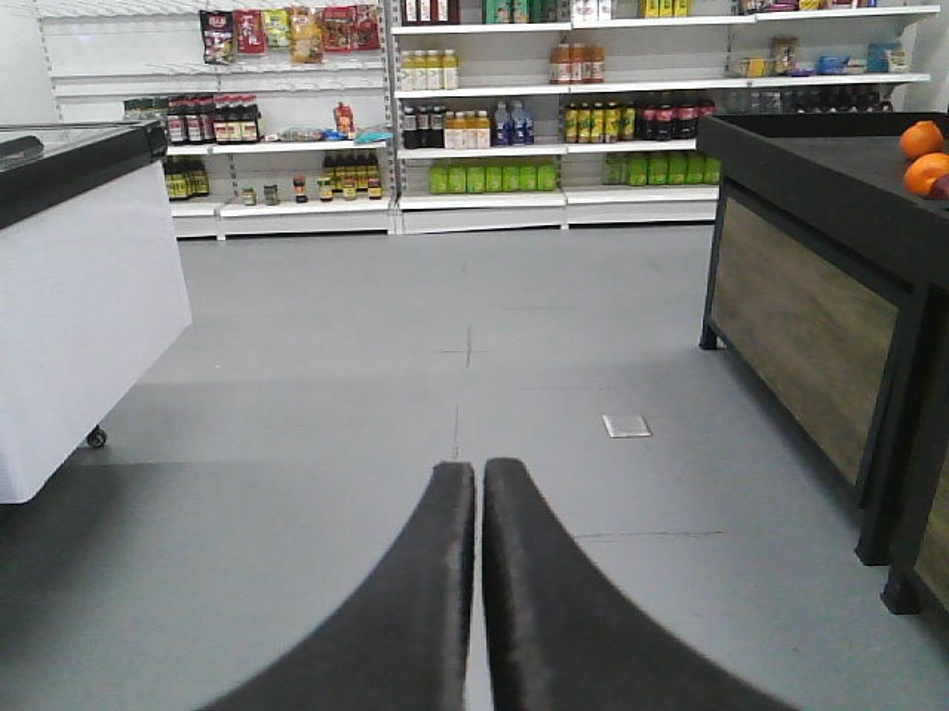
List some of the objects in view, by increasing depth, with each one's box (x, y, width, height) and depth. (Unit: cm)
- orange fruit: [905, 153, 44, 44], 139.4 cm
- black produce stand: [698, 113, 251, 494], 155.9 cm
- orange fruit: [900, 120, 45, 38], 178.0 cm
- white store shelf: [566, 139, 129, 15], 377.3 cm
- white store shelf: [399, 142, 167, 18], 377.7 cm
- snack bag: [199, 10, 35, 54], 378.4 cm
- snack bag: [261, 9, 30, 40], 380.1 cm
- snack bag: [322, 6, 34, 46], 380.7 cm
- snack bag: [289, 6, 34, 58], 381.8 cm
- snack bag: [353, 4, 28, 46], 382.4 cm
- snack bag: [233, 10, 34, 46], 382.6 cm
- white store shelf: [219, 196, 171, 23], 385.2 cm
- white store shelf: [563, 185, 155, 19], 389.1 cm
- white store shelf: [399, 191, 167, 19], 389.2 cm

